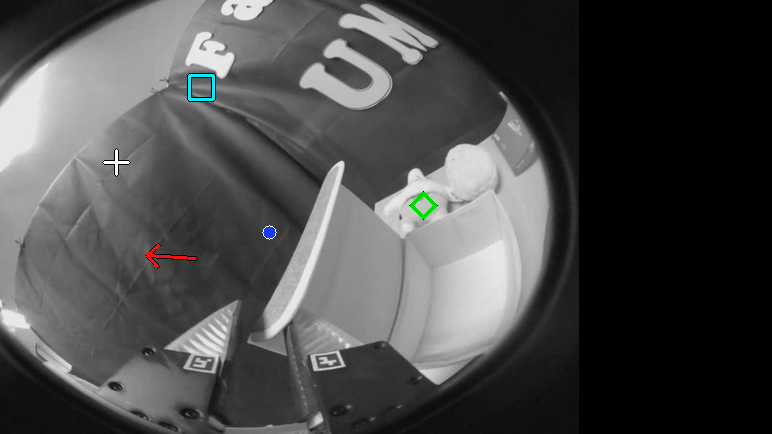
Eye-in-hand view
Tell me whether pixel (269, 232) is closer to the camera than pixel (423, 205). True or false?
false
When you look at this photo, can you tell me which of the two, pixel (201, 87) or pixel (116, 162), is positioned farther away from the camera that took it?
pixel (201, 87)
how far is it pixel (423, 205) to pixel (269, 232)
523mm
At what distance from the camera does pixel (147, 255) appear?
545mm
